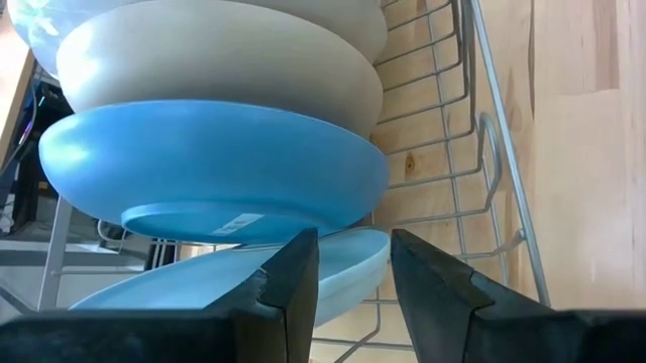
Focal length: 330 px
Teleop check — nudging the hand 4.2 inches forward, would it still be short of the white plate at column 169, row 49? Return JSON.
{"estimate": false}
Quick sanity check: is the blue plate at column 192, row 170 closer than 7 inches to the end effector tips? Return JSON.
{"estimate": true}
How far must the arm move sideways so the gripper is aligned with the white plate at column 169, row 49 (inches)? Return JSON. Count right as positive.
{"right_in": -3.0}
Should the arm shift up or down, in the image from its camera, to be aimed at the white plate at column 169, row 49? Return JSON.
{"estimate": "up"}
